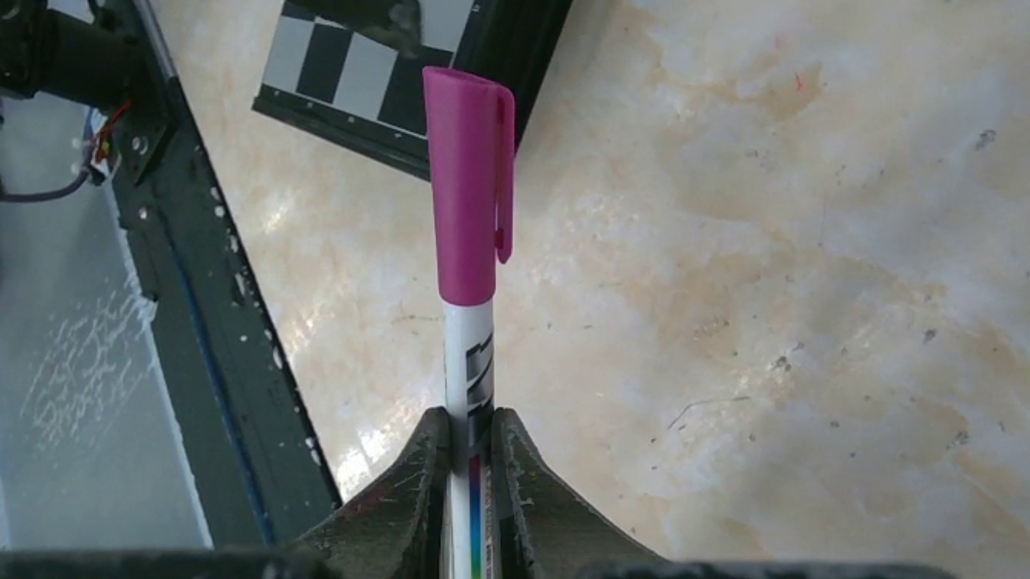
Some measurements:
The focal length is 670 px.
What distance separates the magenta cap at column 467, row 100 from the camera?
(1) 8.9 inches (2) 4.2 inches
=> (2) 4.2 inches
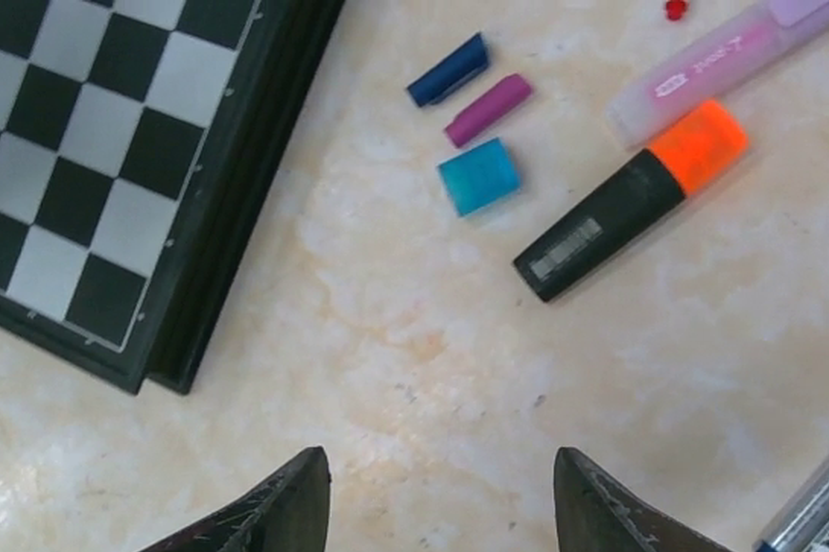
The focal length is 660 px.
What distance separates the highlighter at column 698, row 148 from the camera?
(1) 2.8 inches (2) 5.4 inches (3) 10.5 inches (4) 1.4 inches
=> (3) 10.5 inches
